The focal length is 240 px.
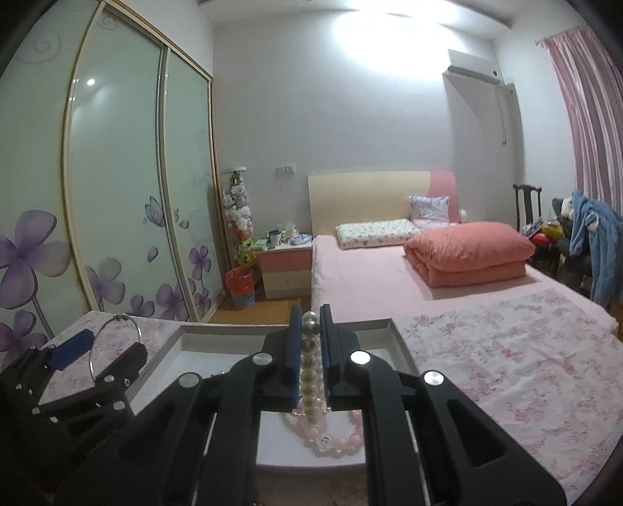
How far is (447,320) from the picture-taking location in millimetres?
337

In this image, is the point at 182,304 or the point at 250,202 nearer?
the point at 182,304

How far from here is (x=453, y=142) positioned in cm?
196.3

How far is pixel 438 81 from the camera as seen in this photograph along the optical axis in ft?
5.845

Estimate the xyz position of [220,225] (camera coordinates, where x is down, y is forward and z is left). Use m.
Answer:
(-0.283, 2.215, 0.877)

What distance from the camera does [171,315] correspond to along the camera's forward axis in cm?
134.5

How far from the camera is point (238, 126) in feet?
6.613

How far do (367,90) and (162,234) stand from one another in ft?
7.115

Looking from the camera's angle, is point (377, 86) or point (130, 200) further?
point (377, 86)

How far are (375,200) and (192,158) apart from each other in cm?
164.6

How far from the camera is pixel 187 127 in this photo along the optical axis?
154.7 centimetres

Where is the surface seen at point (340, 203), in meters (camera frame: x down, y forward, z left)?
(-0.458, 2.122, -0.274)

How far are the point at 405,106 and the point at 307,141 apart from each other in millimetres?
1051

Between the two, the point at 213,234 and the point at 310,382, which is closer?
the point at 310,382

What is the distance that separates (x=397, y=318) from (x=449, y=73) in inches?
112.44

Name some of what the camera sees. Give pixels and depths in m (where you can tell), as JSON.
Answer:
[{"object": "white pearl strand", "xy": [310, 374]}, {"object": "pink beads", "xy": [337, 442], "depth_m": 0.165}]

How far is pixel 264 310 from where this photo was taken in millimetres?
1908

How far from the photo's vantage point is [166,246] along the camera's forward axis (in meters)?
1.378
